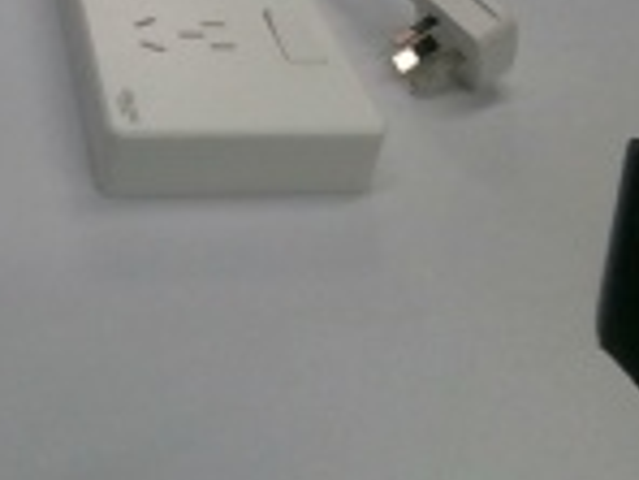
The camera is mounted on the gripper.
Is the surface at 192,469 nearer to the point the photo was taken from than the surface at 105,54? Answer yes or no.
yes
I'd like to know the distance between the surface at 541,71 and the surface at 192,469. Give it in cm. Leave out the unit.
23.4
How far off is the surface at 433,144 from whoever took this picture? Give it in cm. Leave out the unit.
33.0
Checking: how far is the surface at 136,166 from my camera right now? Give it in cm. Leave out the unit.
26.4
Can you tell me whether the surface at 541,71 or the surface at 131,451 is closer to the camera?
surface at 131,451
